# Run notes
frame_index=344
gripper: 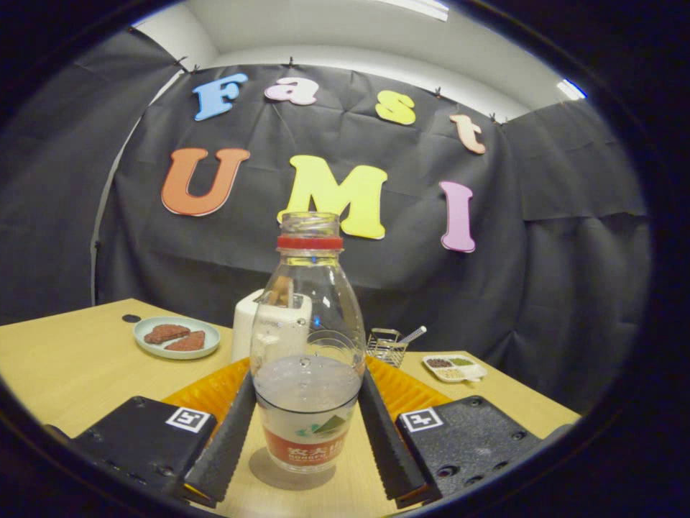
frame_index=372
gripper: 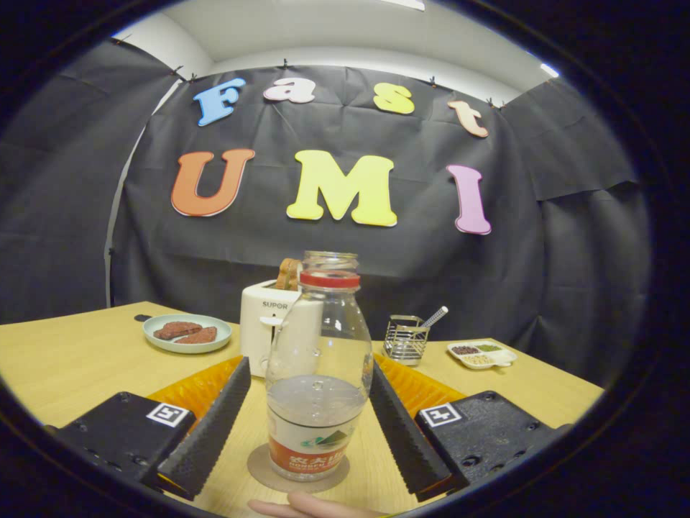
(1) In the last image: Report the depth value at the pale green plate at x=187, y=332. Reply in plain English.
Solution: Roughly 39.9 cm.
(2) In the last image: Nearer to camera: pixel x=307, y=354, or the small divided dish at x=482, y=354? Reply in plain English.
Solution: Pixel x=307, y=354 sits closer.
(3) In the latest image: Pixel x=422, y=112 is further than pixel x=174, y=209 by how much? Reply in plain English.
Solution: Something like 13.7 cm.
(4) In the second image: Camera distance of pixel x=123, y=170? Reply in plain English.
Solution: It's roughly 60.7 cm from the lens.
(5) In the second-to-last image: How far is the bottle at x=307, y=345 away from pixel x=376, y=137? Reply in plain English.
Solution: Roughly 92.5 cm in a straight line.
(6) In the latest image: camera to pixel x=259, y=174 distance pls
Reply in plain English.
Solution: That's 71.2 cm.
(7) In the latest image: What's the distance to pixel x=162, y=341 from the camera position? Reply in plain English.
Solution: About 29.8 cm.
